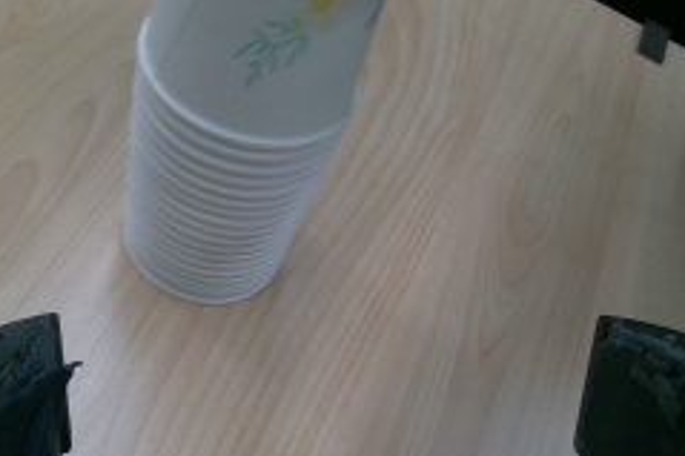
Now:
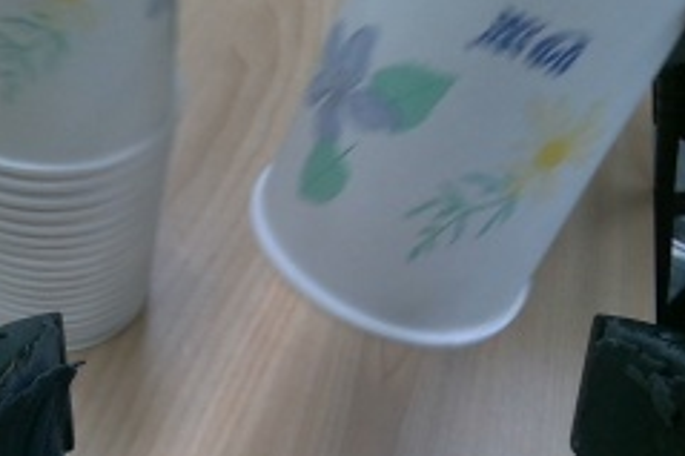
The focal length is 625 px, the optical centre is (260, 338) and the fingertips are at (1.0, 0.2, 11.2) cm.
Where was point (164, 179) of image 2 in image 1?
[330, 161]
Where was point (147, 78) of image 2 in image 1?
[348, 76]
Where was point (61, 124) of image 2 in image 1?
[281, 107]
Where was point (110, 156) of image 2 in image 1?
[302, 137]
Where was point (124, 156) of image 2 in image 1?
[312, 139]
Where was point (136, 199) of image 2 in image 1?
[309, 175]
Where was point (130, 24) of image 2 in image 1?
[353, 32]
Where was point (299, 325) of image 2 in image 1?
[409, 302]
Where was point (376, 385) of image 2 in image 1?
[475, 361]
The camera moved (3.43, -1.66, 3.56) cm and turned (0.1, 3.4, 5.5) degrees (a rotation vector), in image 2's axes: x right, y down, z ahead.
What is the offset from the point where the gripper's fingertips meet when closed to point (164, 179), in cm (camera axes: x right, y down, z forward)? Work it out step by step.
Match in image 1: (330, 161)
Lens distortion: small
Corrected for the turn = (330, 161) rotated by (-0.1, -3.4, -5.5) degrees = (276, 159)
Disparity in x = 276 - 164 = 112 px
Pixels from centre = 276 - 260 = 16 px
Depth = (focal length * move right - pixels from centre * move ahead) / disparity = (625 * 3.43 - 16 * 3.56) / 112 = (2143.75 - 56.96) / 112 = 2086.79 / 112 = 18.6 cm
Right of the camera = (x - centre x) * depth / focal length = (164 - 260) * 18.6 / 625 = -2.9 cm
Down from the camera = (y - centre y) * depth / focal length = (179 - 338) * 18.6 / 625 = -4.7 cm
From the fingertips = (right, down, depth) - fingertips = (-2.9, -4.7, 18.6) - (1.0, 0.2, 11.2) = (-3.9, -4.9, 7.4) cm
Between the fingers? no
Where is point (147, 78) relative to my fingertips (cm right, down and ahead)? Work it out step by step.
Match in image 1: (348, 76)
Lens distortion: small
Corrected for the turn = (348, 76) rotated by (-0.1, -3.4, -5.5) degrees = (285, 73)
Disparity in x = 285 - 147 = 138 px
Pixels from centre = 285 - 260 = 25 px
Depth = (focal length * move right - pixels from centre * move ahead) / disparity = (625 * 3.43 - 25 * 3.56) / 138 = (2143.75 - 89) / 138 = 2054.75 / 138 = 14.9 cm
Right of the camera = (x - centre x) * depth / focal length = (147 - 260) * 14.9 / 625 = -2.7 cm
Down from the camera = (y - centre y) * depth / focal length = (78 - 338) * 14.9 / 625 = -6.2 cm
From the fingertips = (right, down, depth) - fingertips = (-2.7, -6.2, 14.9) - (1.0, 0.2, 11.2) = (-3.7, -6.4, 3.7) cm
Between the fingers? no
